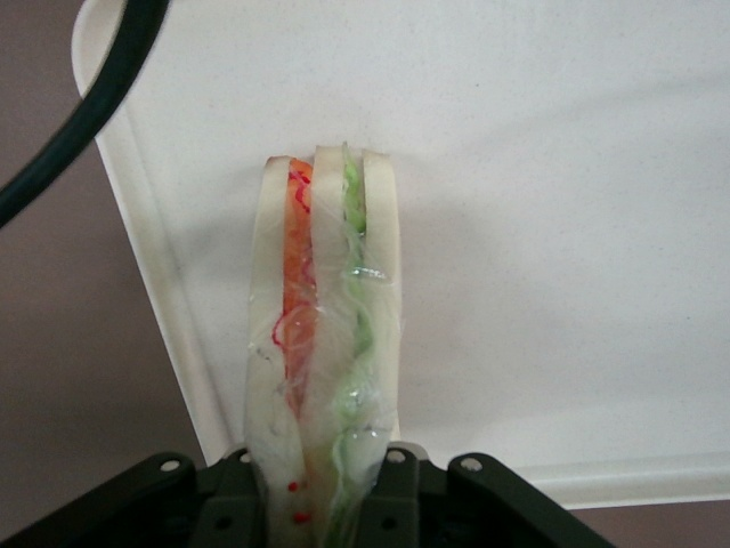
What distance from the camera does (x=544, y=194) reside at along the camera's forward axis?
18.6 centimetres

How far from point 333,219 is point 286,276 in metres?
0.026

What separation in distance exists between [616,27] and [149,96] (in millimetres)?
187

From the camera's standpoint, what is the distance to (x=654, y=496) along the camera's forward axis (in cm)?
22.7

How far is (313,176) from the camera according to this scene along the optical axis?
0.548 feet

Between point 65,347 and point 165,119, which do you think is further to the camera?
point 65,347

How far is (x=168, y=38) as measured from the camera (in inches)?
6.96

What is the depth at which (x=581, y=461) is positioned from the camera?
0.751ft

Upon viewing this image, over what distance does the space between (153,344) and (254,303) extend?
117 mm

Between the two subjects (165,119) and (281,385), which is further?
(165,119)

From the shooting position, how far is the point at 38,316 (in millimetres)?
227

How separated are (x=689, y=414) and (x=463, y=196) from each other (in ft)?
0.515

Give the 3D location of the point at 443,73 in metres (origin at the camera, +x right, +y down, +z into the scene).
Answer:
(0.030, -0.081, 0.174)

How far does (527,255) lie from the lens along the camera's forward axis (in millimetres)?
195

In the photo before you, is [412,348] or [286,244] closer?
[286,244]

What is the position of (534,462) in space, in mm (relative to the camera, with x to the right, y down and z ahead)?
(87, 96, 231)

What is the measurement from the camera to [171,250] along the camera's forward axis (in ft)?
0.675

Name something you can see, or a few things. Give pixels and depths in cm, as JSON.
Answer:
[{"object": "sandwich", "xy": [324, 343], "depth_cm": 13.2}, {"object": "tray", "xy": [549, 171], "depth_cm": 18.3}]
